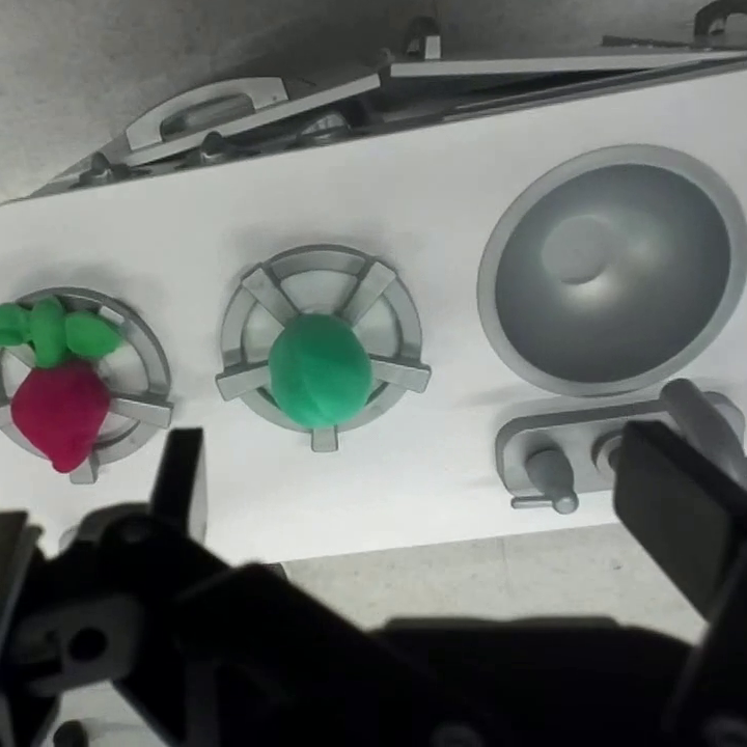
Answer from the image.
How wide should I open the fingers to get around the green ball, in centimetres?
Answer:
Around 6.3 centimetres
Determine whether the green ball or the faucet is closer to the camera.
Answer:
The green ball
